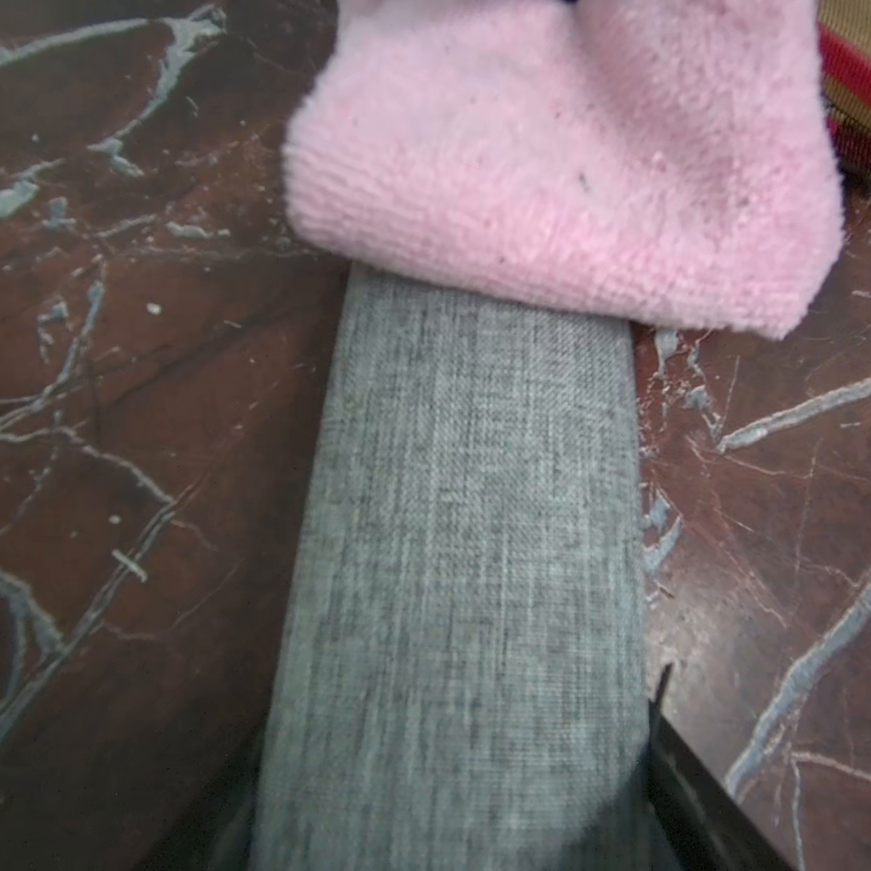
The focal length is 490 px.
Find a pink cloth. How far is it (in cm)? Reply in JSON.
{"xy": [540, 152], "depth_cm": 9.5}
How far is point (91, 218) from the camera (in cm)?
12.8
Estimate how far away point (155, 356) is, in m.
0.119
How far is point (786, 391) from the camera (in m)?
0.142
